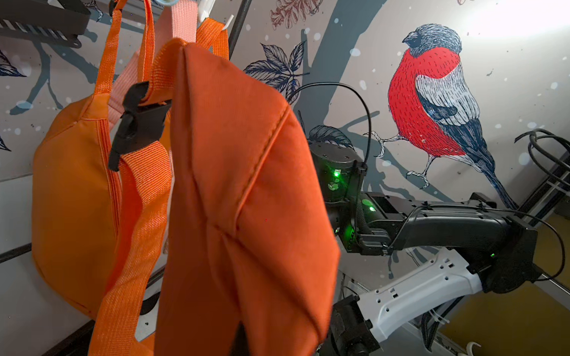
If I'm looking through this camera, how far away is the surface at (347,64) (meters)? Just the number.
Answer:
0.638
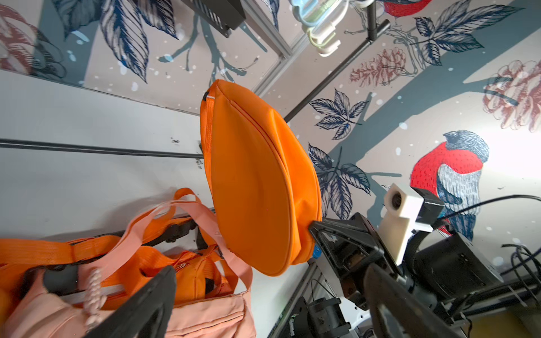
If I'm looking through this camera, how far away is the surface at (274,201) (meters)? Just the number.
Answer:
0.220
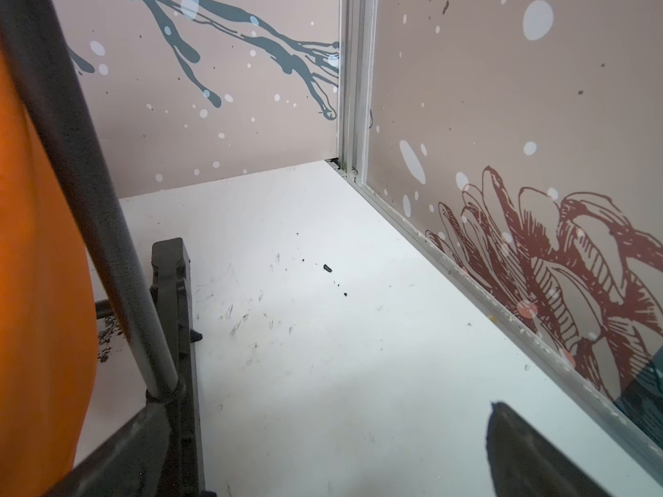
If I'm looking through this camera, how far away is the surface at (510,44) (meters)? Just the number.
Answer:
0.248
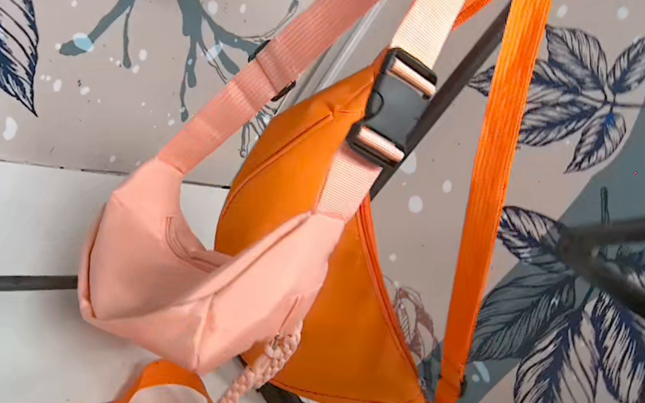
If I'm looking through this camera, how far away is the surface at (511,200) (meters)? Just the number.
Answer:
0.733
